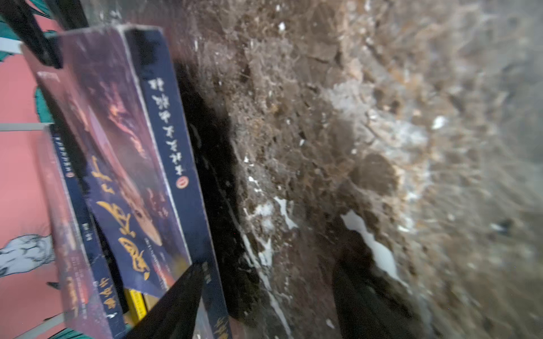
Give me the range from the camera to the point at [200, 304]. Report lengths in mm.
109mm.

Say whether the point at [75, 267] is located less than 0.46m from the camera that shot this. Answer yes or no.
Yes.

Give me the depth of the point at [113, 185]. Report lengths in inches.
4.3in.

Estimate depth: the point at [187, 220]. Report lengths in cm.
8.7cm.

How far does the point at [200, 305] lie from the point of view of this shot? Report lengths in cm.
11.0cm.

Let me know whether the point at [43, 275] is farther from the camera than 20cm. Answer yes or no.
Yes.

